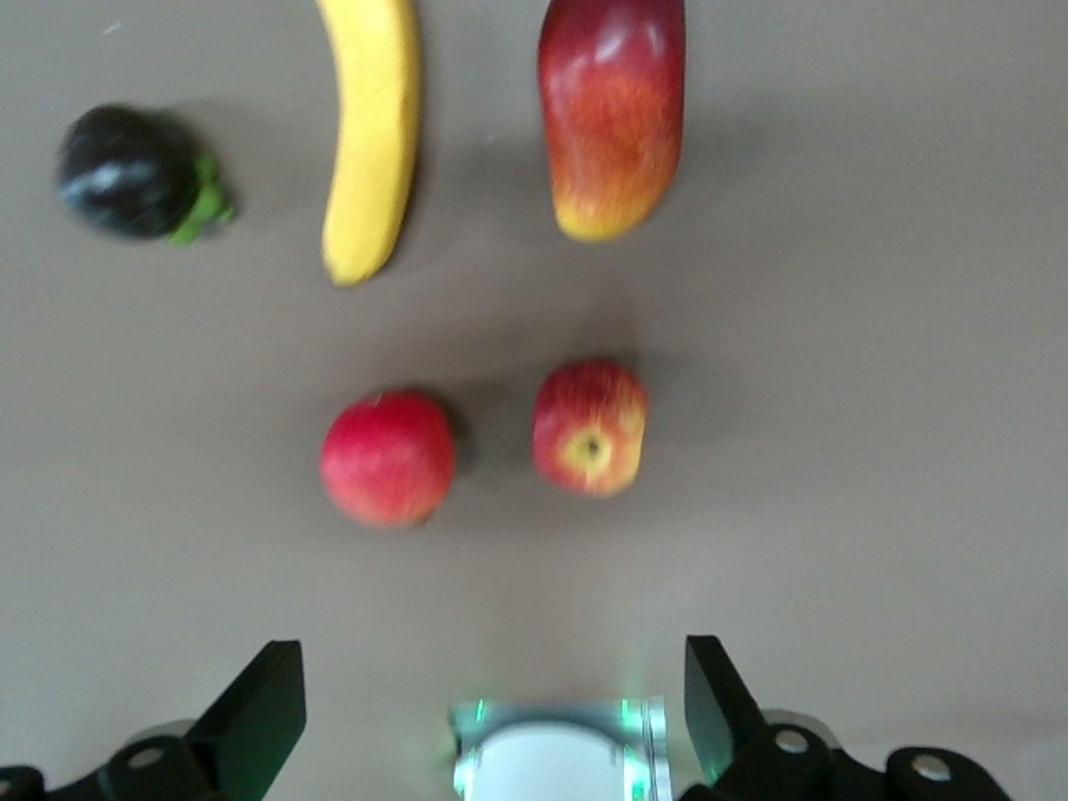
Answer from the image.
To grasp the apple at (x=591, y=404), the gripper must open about 6.0cm.
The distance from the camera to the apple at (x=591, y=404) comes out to 34.5cm.
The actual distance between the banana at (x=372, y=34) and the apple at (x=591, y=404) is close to 19.9cm.
